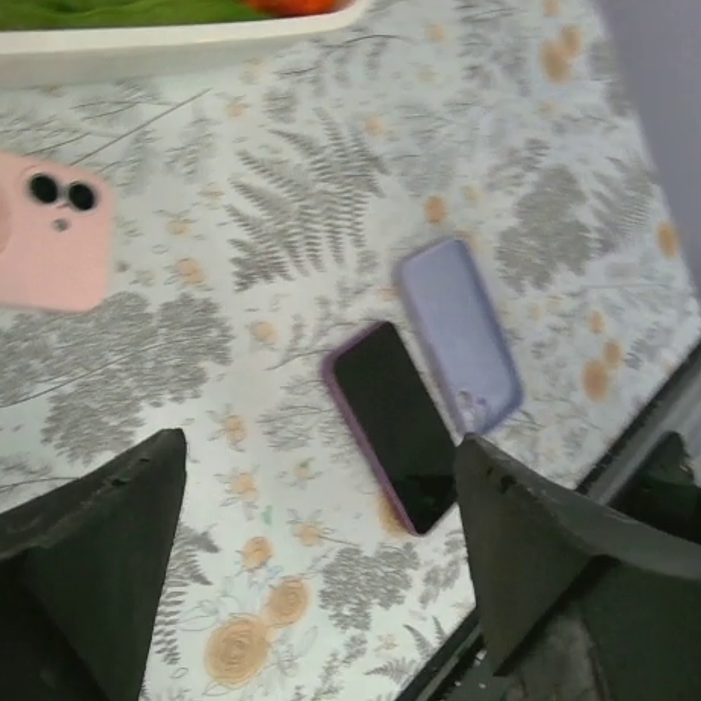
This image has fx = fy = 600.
- Must the end effector translate rightward to align with the dark phone at column 388, row 408? Answer in JSON.
- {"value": true}
- Tell me how far the end effector's fingertips are from the lilac silicone case at column 449, row 304. (Unit: cm) Answer in JSON.
- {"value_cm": 33.0}
- I need the approach-axis distance from the fingertips to the dark phone at column 388, row 408. (Unit: cm) Answer in JSON.
- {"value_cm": 16.5}
